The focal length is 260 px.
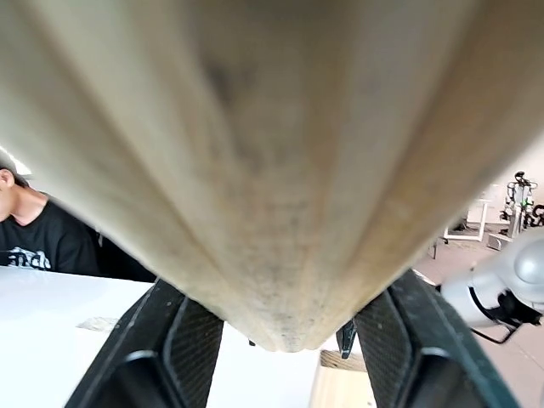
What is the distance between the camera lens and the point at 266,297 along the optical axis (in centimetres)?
6.3

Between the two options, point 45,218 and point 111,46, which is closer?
point 111,46

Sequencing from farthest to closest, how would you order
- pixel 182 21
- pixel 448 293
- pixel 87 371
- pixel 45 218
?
1. pixel 45 218
2. pixel 448 293
3. pixel 87 371
4. pixel 182 21

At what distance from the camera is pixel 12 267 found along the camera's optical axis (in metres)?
0.841

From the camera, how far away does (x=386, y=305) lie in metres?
0.062

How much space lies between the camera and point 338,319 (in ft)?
0.245

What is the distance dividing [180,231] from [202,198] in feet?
0.034

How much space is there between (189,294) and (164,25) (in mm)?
54

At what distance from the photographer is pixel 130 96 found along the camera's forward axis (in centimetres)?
3.5

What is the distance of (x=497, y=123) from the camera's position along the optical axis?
39 mm

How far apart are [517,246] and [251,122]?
29.5 centimetres

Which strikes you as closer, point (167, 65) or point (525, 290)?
point (167, 65)

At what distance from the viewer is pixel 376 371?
0.068m

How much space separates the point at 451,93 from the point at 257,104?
0.089ft

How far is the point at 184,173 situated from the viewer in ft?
0.136

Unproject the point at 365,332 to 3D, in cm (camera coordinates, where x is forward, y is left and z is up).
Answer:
(7.3, -2.4, -3.2)

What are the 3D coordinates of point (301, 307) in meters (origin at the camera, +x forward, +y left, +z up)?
(0.067, -0.006, -0.023)

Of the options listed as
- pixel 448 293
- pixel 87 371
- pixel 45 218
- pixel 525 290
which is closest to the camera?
pixel 87 371

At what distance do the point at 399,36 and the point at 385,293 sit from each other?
0.172 ft

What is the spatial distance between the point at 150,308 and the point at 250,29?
0.060 meters

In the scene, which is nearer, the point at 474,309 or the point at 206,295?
the point at 206,295

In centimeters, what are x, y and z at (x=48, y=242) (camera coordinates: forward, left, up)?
(82.4, 73.7, -7.3)

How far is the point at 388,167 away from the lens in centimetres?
4.2
